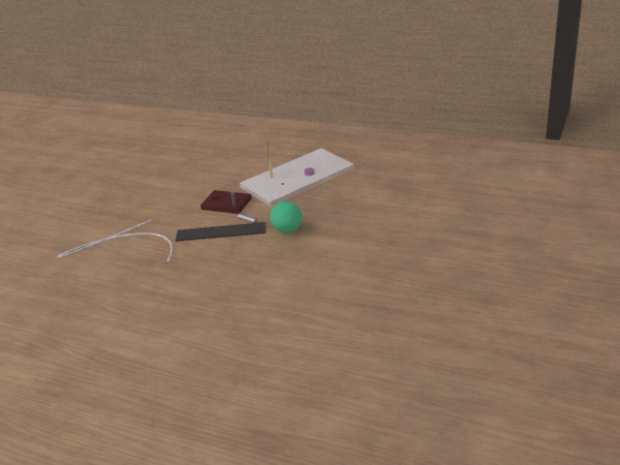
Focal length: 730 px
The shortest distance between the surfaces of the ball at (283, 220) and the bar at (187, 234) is 16 millimetres.
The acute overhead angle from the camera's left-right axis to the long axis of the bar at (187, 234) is 2 deg.
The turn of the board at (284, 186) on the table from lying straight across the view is 37 deg.
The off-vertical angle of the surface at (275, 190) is 90 deg.
